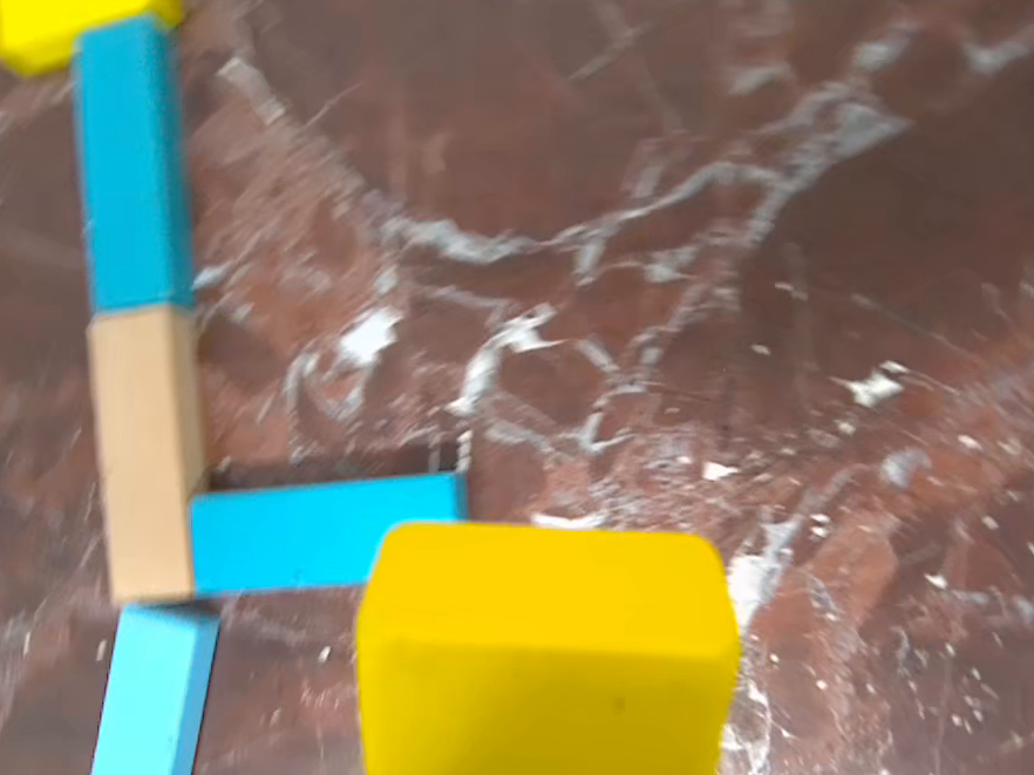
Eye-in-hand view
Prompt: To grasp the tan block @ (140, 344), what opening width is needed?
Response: Width-wise, the tan block @ (140, 344) comes in at 3.5 cm.

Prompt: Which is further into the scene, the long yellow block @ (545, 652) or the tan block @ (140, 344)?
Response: Given the long yellow block @ (545, 652) and the tan block @ (140, 344), the farther one from the lens is the tan block.

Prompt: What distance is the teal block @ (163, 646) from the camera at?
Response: The camera sees the teal block @ (163, 646) at a depth of 25.9 cm.

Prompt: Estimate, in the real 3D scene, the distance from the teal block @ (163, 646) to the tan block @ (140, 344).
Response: The 3D distance between the teal block @ (163, 646) and the tan block @ (140, 344) comes to 9.3 cm.

